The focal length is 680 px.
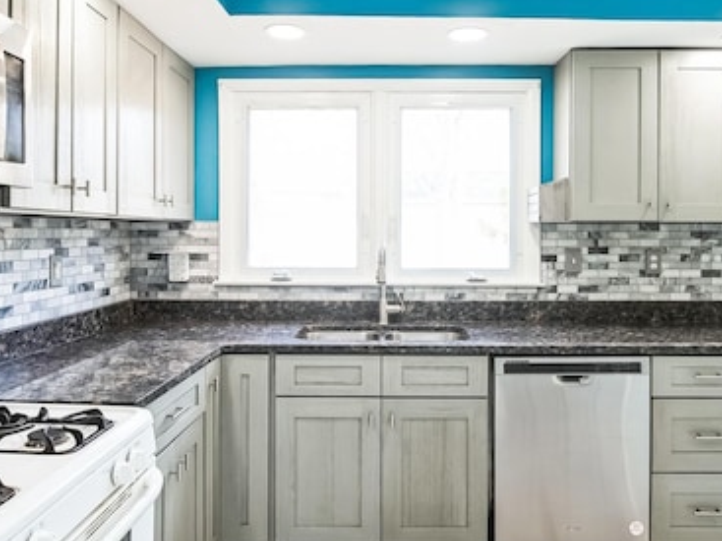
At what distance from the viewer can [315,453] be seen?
2.65 m

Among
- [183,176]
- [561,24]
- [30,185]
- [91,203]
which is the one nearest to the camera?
[30,185]

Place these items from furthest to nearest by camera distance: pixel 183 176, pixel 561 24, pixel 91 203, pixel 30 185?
1. pixel 183 176
2. pixel 561 24
3. pixel 91 203
4. pixel 30 185

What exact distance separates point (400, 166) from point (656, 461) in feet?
5.43

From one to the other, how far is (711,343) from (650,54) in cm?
122

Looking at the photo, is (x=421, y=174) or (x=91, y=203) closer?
(x=91, y=203)

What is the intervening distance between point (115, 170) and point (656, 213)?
218 cm

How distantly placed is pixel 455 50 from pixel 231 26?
3.21ft

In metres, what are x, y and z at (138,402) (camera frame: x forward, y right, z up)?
(1.73, -0.56, -0.33)

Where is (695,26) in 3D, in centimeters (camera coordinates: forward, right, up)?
(258, 128, 94)

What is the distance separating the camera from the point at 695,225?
3.18m

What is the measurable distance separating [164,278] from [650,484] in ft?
7.43

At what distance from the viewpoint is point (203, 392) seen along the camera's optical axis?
238 centimetres

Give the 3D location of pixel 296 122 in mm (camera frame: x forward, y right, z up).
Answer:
(3264, -316, 721)

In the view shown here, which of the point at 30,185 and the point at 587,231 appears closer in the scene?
the point at 30,185

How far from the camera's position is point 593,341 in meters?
2.70

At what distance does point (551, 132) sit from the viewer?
320 centimetres

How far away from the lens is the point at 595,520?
105 inches

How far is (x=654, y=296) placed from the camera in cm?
321

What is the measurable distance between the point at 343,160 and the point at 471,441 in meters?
1.43

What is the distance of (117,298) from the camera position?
3.10m

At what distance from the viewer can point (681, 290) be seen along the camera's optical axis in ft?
10.5

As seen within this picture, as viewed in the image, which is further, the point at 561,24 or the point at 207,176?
the point at 207,176
